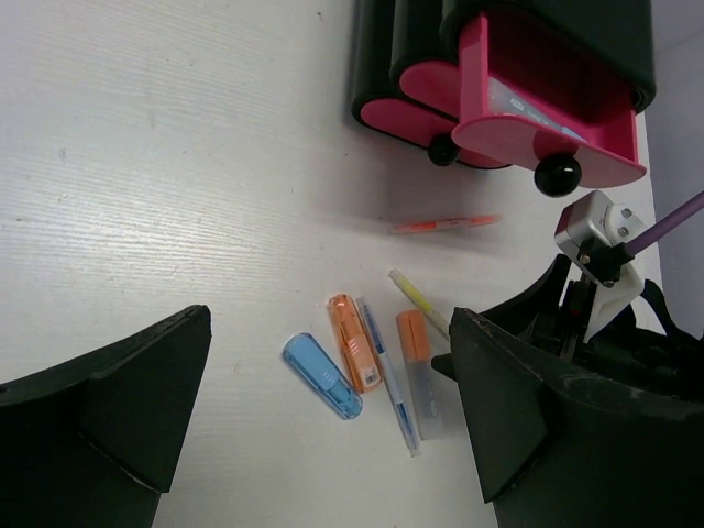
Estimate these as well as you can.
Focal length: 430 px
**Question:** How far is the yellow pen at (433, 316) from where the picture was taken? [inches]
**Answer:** 16.4 inches

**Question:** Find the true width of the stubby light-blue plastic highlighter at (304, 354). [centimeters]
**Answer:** 2.4 centimeters

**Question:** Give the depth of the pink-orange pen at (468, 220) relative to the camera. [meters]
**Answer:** 0.458 meters

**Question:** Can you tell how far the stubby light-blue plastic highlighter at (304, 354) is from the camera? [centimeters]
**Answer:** 34.0 centimeters

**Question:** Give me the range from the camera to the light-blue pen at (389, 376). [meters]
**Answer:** 0.382 meters

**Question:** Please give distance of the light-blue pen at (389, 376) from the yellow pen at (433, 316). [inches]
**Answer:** 3.0 inches

